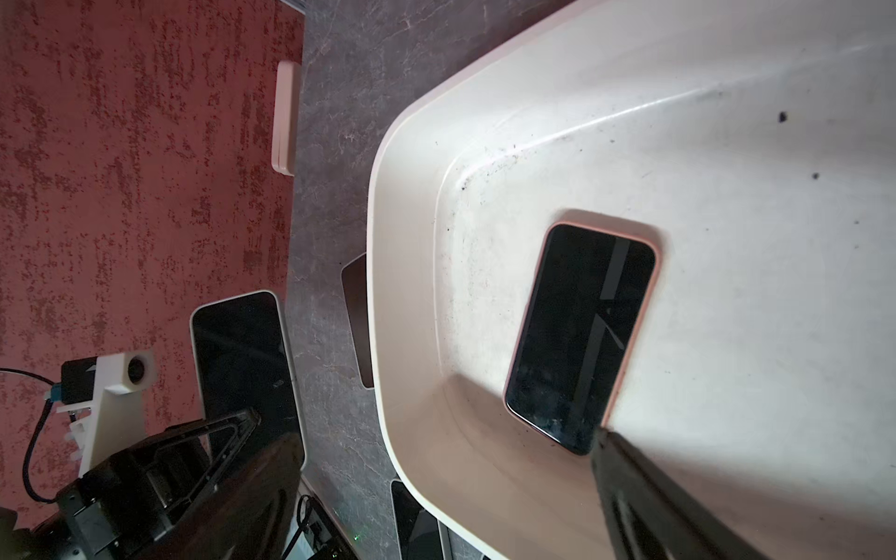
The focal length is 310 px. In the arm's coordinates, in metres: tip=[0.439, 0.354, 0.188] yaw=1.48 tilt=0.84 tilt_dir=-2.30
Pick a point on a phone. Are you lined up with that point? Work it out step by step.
Phone: at (595, 267)
Spot straight below the gripper: (605, 354)
Error right in the image ~ -0.005 m
Error up in the image ~ 0.058 m
Image right, in the arm's axes = (cos(yaw), sin(yaw)) = (cos(1.48), sin(1.48)) = (0.091, 0.996)
Image up, in the arm's axes = (-sin(yaw), cos(yaw)) = (-0.996, 0.091)
Move = error right * image right + error up * image up = -0.005 * (0.091, 0.996) + 0.058 * (-0.996, 0.091) = (-0.058, 0.000) m
Target = tip + move = (0.439, 0.354) + (-0.058, 0.000) = (0.381, 0.354) m
Length of the move = sqrt((-0.058)**2 + 0.000**2) = 0.058 m
Lined up (within 0.02 m)? 0.058 >= 0.02, so no
